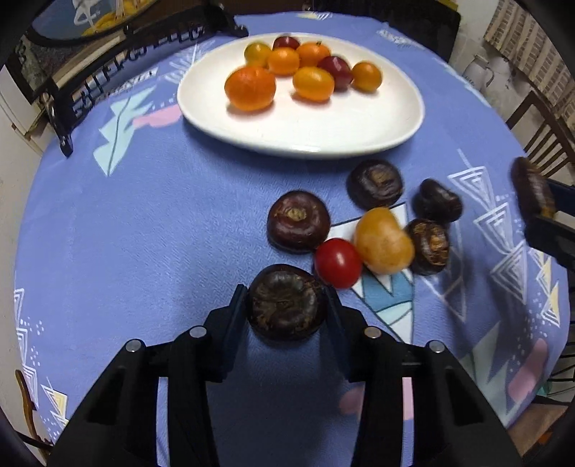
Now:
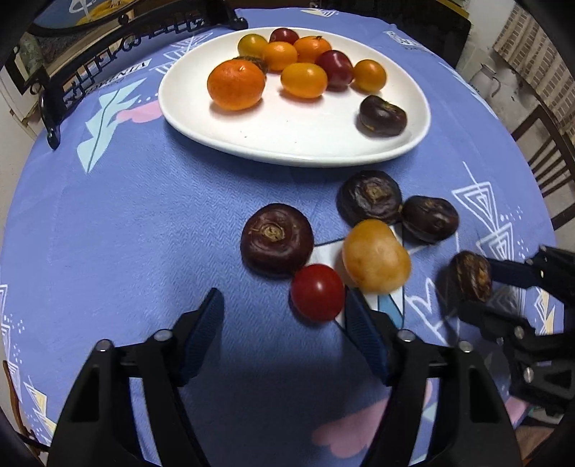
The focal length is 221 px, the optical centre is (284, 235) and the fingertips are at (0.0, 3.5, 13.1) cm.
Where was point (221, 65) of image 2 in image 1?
[238, 70]
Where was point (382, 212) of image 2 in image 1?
[386, 193]
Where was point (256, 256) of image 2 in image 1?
[282, 234]
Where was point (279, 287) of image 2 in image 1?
[302, 262]
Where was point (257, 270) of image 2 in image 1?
[284, 247]
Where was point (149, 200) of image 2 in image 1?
[174, 196]
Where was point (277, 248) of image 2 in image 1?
[301, 226]
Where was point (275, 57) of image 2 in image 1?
[280, 62]
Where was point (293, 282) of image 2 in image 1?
[315, 255]
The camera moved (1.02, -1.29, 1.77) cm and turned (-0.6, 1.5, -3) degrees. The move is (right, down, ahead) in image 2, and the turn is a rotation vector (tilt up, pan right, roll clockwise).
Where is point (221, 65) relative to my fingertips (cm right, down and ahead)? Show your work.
Match in image 1: (238, 70)
Lens distortion: too large to triangulate
Depth ≈ 12.8 cm
Right of the camera ≈ -4.9 cm
Down from the camera ≈ -13.2 cm
From the fingertips = (right, down, depth) - fingertips = (-4.9, -13.2, 12.8) - (0.0, 3.5, 13.1) = (-4.9, -16.7, -0.3) cm
Between the fingers? no
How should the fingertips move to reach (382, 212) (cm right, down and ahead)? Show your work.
Match in image 1: (386, 193)
Lens distortion: too large to triangulate
Depth ≈ 12.4 cm
Right of the camera ≈ 5.9 cm
Down from the camera ≈ -1.4 cm
From the fingertips = (right, down, depth) - fingertips = (5.9, -1.4, 12.4) - (0.0, 3.5, 13.1) = (5.9, -4.9, -0.7) cm
Between the fingers? no
